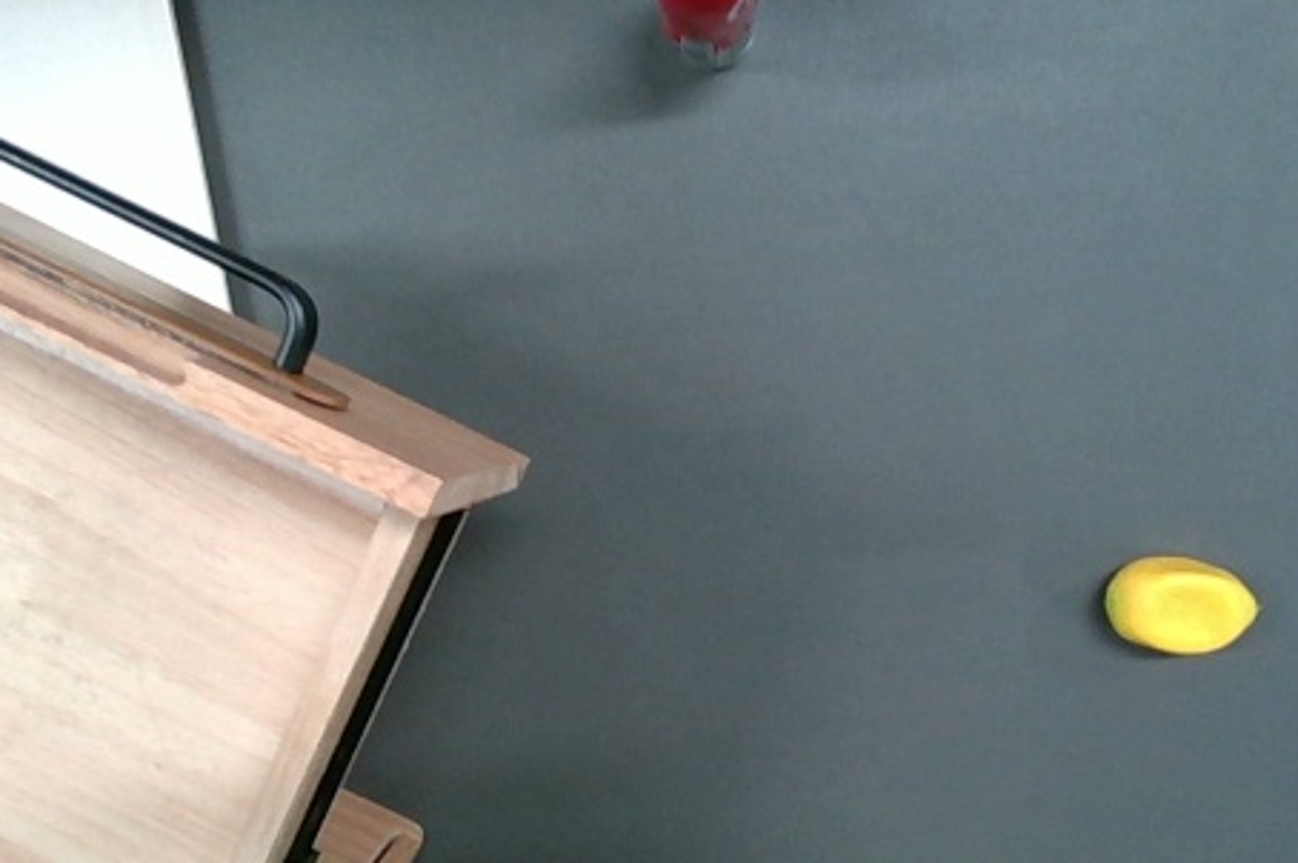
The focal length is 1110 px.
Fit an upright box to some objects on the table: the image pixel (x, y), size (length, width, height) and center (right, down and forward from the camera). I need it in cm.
- yellow lemon: [1170, 604], [7.6, 5.1, 5.6], [30.5, 9.7, 61.8] cm

